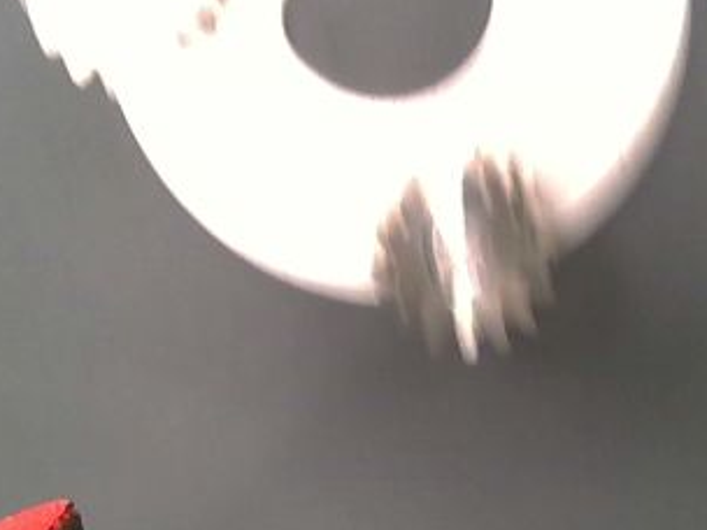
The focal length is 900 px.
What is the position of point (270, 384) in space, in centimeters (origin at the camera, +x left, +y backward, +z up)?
(2.2, -25.1, -3.3)

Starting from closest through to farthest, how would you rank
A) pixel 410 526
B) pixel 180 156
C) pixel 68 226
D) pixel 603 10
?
pixel 603 10
pixel 180 156
pixel 68 226
pixel 410 526

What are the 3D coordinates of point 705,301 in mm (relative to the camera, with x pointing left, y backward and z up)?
(-91, -223, -9)

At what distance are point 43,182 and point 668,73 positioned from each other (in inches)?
6.22

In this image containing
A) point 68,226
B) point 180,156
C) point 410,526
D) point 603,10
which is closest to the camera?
point 603,10

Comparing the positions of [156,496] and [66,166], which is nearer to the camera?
[66,166]

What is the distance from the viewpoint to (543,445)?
0.24 m

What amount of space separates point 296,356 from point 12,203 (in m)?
0.08

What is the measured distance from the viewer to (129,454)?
10.48 inches

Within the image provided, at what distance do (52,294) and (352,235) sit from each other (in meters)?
0.09

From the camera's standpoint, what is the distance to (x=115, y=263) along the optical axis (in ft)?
0.80

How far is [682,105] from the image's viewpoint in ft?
0.68

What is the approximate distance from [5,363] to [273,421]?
0.252ft

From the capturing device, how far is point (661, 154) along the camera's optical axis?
21.1 cm

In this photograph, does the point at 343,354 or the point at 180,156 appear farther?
the point at 343,354

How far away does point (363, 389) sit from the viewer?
24.7 cm

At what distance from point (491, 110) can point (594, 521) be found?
0.411ft

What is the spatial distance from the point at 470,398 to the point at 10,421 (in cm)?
13.4

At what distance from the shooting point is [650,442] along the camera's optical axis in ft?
0.79

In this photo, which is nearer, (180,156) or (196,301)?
(180,156)

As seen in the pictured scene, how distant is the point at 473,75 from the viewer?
20.7 centimetres

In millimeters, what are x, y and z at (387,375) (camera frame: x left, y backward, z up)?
(-10, -245, -30)

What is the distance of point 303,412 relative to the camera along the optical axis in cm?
25.3
